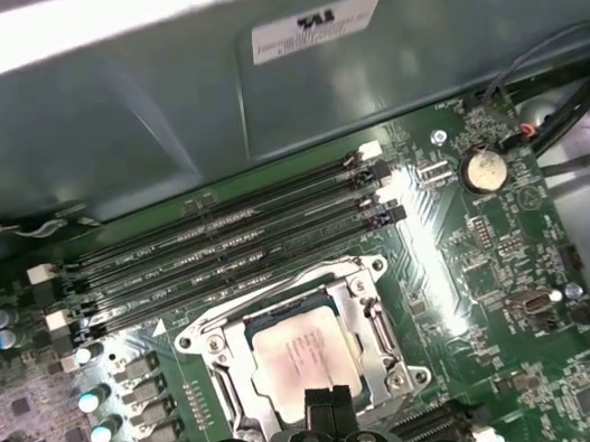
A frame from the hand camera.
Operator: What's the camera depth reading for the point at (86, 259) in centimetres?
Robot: Roughly 19.5 centimetres
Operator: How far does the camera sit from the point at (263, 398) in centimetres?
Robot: Roughly 19.1 centimetres
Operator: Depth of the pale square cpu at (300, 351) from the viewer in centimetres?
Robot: Roughly 19.3 centimetres
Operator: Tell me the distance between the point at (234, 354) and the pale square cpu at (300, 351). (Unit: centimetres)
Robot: Roughly 2.9 centimetres
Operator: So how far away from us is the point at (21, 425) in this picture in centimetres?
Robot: Roughly 18.9 centimetres
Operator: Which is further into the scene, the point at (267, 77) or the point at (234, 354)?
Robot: The point at (234, 354)
